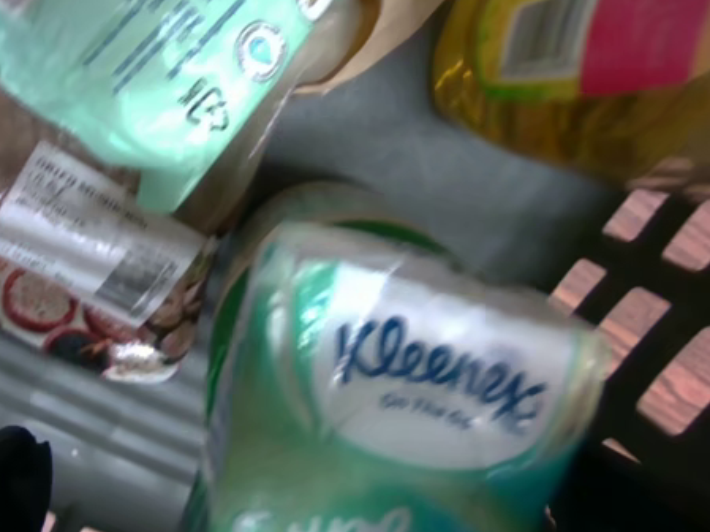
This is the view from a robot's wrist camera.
I'd like to know the width of the printed barcode located at x=144, y=271. Answer in inches. Digits only.
0.5

Tell which is farther away: the teal pouch located at x=144, y=67 or the printed barcode located at x=144, y=271.
printed barcode

